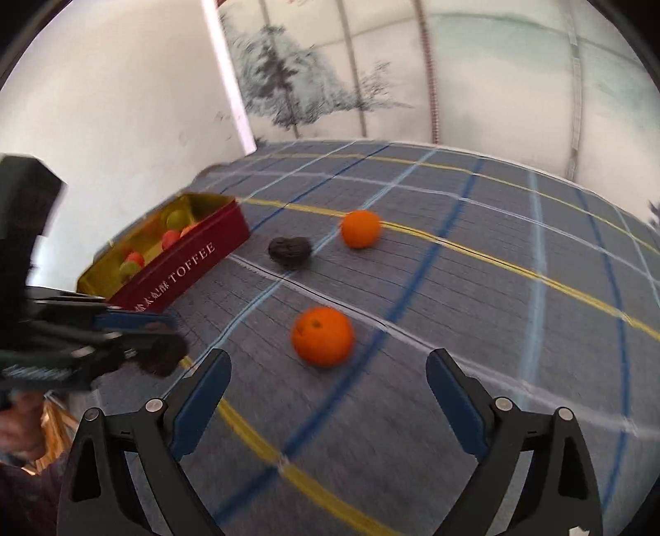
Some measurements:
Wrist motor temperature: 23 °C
Tell me how far into the scene the tin at pixel (185, 264) sits, measured from the camera. I need it in centimetres. A rough figure will do. Format: JSON Answer: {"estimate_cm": 23}
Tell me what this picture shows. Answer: A robot's gripper reaches over a table with two orange fruits, a dark wrinkled object and a red box of small round items, while another gripper is at the left.
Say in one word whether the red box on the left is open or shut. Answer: Open
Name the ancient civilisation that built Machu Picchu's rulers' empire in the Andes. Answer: The Inca civilisation built that empire in the Andes.
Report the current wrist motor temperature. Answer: The wrist motor temperature is 23 °C.
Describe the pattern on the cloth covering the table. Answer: The cloth is grey with a plaid pattern of crossing blue, yellow and white lines.
